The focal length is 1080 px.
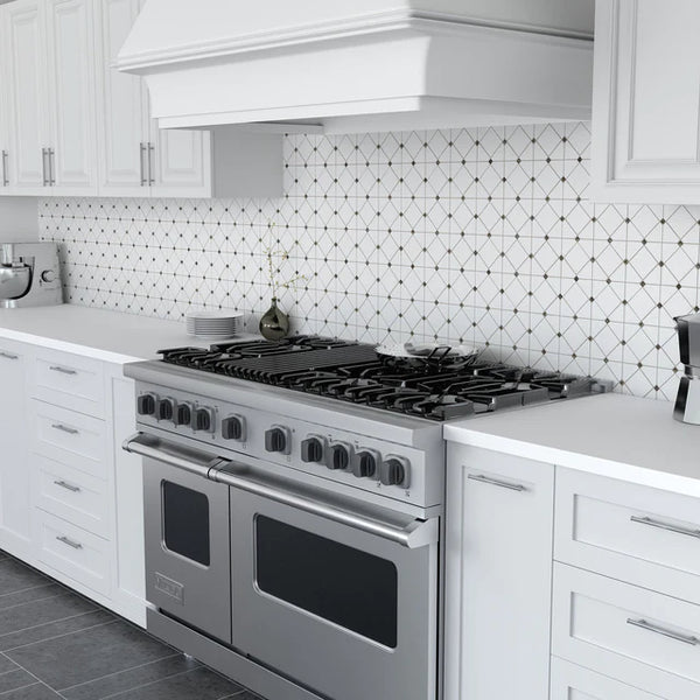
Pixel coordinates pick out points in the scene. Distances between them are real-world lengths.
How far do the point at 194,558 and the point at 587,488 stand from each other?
1.42 m

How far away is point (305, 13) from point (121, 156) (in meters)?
1.57

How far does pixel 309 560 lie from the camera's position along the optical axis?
2.77 metres

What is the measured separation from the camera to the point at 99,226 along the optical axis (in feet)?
15.6

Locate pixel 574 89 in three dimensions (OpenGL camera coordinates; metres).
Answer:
(0.56, 0.65, -2.67)

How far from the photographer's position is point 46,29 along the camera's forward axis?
4273 mm

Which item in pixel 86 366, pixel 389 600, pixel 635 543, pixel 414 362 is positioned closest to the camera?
pixel 635 543

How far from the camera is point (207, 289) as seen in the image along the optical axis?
420 centimetres

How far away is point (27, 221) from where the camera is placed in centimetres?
512

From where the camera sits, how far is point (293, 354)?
3355 millimetres

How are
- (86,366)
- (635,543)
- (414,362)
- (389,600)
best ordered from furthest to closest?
(86,366) → (414,362) → (389,600) → (635,543)

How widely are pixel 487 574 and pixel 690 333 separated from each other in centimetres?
71

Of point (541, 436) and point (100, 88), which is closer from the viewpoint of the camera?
point (541, 436)

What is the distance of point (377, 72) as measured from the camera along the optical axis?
99.5 inches

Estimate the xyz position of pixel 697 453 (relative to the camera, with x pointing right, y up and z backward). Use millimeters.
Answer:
(708, -211, -2197)

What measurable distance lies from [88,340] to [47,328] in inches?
14.8

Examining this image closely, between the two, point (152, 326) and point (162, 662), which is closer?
point (162, 662)

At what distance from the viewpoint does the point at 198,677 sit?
3.25 meters

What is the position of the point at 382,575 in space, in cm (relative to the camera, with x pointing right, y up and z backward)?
(8, -54, -258)

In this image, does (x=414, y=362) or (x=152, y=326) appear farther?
(x=152, y=326)

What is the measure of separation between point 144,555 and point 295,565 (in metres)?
0.83

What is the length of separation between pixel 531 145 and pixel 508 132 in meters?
0.09

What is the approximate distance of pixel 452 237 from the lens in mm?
3238
